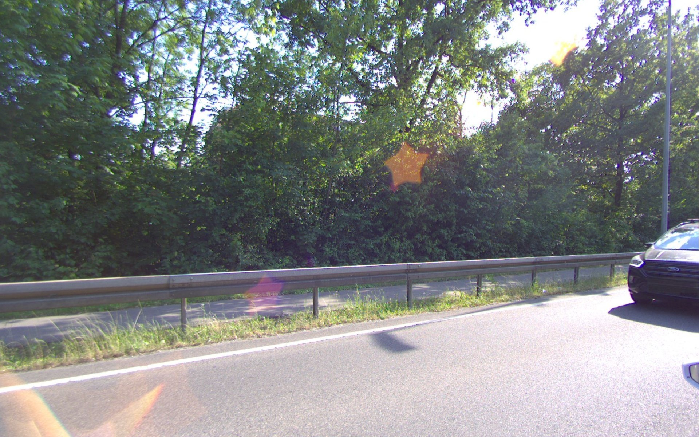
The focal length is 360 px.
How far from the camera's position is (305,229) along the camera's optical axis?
390 inches

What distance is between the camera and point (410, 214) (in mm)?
11432

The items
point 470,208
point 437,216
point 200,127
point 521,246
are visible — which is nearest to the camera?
point 200,127

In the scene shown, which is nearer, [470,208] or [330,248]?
[330,248]

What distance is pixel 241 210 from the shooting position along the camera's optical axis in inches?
340

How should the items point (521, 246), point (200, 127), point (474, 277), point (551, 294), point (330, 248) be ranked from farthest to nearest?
point (521, 246), point (474, 277), point (330, 248), point (200, 127), point (551, 294)

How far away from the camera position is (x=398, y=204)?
11098mm

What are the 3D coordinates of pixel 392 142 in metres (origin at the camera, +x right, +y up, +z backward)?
(1.27, 2.38, -11.29)

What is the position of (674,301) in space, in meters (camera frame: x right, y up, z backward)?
(6.49, -1.56, -7.23)

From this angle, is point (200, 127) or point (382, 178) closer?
point (200, 127)

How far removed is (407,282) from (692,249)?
653 cm

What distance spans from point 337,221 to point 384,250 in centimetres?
186

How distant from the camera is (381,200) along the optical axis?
11.6 m

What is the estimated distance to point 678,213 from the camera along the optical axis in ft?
72.9

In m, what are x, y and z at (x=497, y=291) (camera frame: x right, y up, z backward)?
(3.22, -1.50, -7.94)

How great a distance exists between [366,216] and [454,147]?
11.6 feet

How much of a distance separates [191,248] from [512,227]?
11880mm

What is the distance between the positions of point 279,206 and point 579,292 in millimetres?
7391

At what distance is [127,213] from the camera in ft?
26.2

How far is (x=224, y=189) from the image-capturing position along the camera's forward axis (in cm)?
899

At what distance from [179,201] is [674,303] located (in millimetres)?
10558

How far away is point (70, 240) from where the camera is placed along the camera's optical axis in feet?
23.8

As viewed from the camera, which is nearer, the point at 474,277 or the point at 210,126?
the point at 210,126
